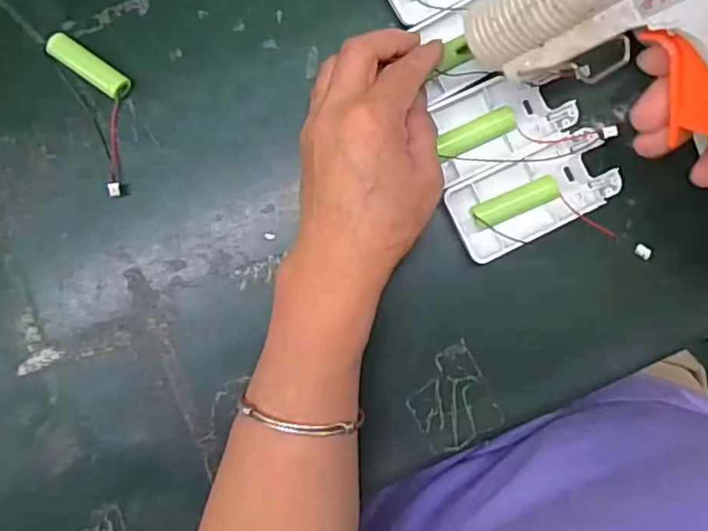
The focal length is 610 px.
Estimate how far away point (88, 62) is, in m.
0.340
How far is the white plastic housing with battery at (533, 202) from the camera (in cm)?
34.3
